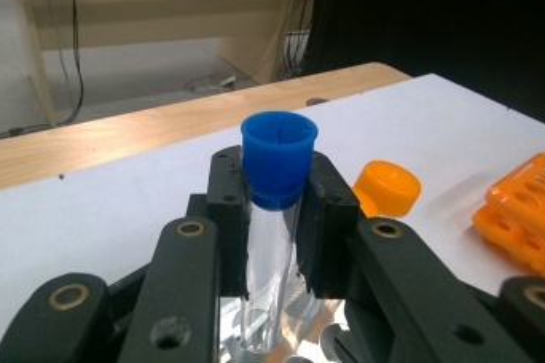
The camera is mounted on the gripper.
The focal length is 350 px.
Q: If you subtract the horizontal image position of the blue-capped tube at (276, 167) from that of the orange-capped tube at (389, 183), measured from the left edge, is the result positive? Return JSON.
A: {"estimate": "yes"}
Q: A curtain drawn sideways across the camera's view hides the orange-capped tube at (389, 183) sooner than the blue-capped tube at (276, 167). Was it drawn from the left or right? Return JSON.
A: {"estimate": "right"}
